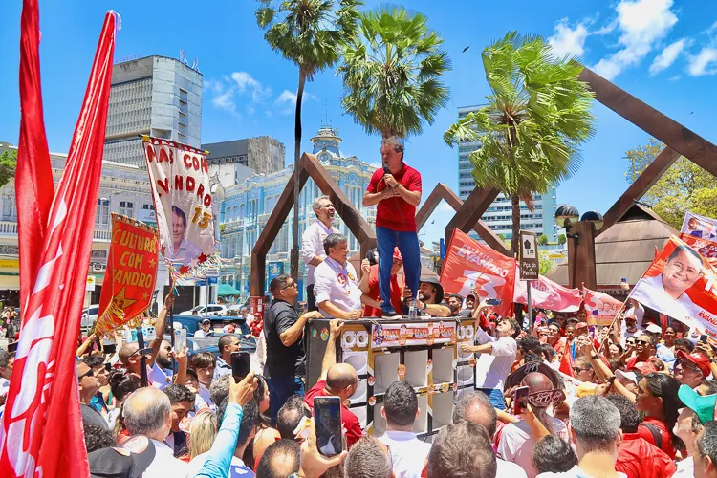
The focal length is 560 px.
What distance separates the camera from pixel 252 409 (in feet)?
10.8

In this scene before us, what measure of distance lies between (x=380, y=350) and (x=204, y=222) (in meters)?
3.64

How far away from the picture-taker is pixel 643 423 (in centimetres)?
375

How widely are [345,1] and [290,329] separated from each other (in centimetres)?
1720

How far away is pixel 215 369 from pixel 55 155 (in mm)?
38812

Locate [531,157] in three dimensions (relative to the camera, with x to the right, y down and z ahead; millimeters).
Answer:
(4190, -1985, 13609)

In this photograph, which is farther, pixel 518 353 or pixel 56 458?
pixel 518 353

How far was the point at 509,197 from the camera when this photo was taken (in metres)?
14.7

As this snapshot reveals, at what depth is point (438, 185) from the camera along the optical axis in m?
17.9

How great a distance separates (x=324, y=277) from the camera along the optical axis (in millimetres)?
5008

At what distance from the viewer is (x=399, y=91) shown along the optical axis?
672 inches

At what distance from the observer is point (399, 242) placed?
555 cm

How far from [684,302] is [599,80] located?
913cm

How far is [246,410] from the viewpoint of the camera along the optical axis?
3.26m

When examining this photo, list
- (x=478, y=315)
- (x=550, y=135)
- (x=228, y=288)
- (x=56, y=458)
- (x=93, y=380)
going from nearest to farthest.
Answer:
(x=56, y=458), (x=93, y=380), (x=478, y=315), (x=550, y=135), (x=228, y=288)

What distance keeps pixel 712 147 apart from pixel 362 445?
13.5m

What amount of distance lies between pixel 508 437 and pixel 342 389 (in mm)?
1046

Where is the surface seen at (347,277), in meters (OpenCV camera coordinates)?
(-0.10, 0.36, 5.28)

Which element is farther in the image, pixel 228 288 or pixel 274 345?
pixel 228 288

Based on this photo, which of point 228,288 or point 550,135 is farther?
point 228,288

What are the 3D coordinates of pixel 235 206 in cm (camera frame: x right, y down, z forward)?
(-1302, -339, 5941)

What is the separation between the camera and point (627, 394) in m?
4.38

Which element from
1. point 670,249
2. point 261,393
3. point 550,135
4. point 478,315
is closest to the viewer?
point 261,393
